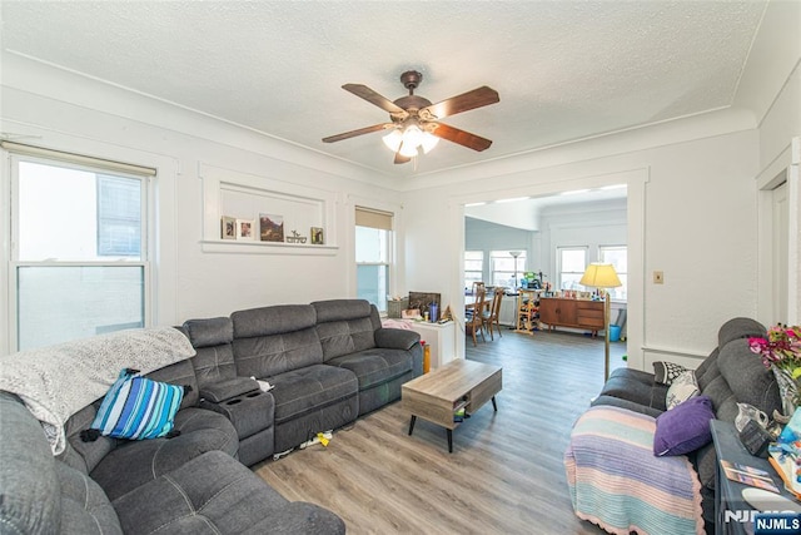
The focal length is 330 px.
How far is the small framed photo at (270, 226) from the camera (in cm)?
348.1
